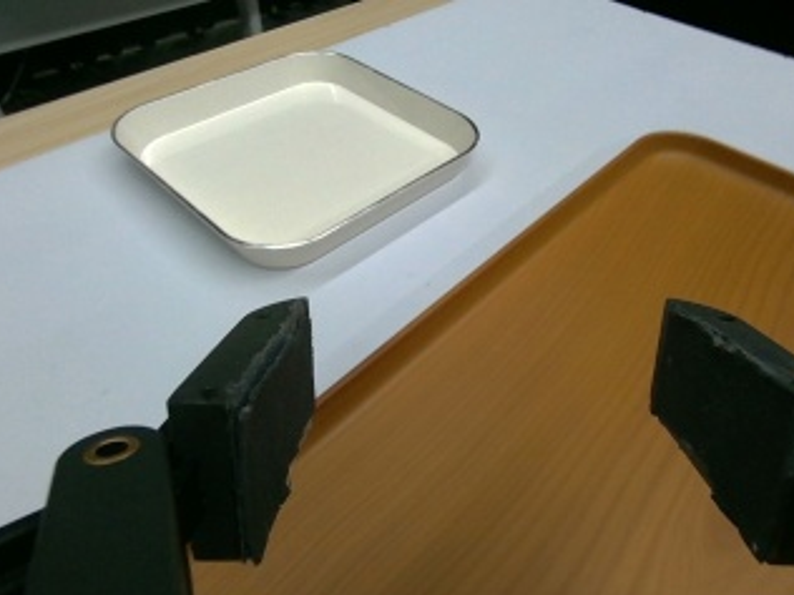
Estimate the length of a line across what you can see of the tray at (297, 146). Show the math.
Physical size ≈ 15.1 cm
Edge pixels: (180, 199), (446, 108)
Size in the image = sqrt((446 - 180)^2 + (199 - 108)^2) = 281 px
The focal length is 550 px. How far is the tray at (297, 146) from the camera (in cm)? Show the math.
Distance = focal length * physical size / size in the image = 550 * 15.1 / 281 = 29.6 cm
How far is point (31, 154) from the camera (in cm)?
32.3
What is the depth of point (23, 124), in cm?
34.7
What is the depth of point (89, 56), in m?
1.46
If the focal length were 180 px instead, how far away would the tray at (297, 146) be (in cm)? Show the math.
Distance = focal length * physical size / size in the image = 180 * 15.1 / 281 = 9.7 cm
